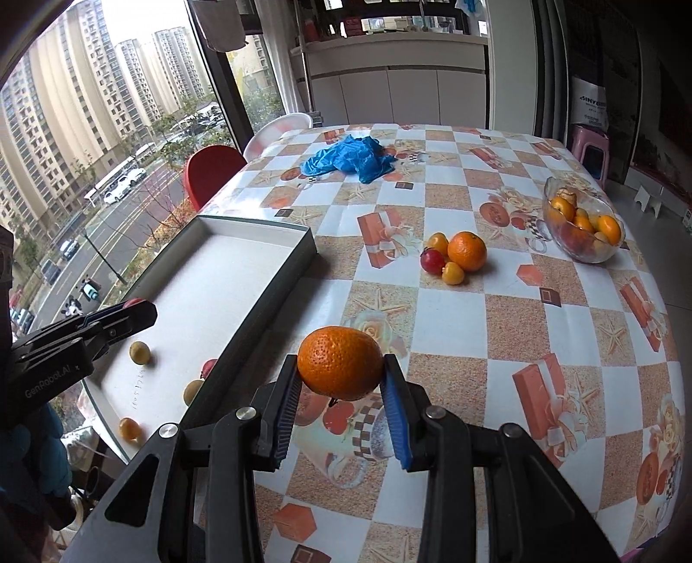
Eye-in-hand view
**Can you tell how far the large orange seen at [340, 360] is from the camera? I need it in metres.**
Approx. 0.099 m

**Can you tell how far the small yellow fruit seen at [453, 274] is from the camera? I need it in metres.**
Approx. 0.222 m

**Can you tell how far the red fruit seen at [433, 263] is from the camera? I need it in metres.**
Approx. 0.233 m

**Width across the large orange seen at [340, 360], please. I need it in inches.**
Approx. 1.4 in

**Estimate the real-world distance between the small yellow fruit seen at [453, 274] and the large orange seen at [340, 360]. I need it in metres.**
Approx. 0.165 m

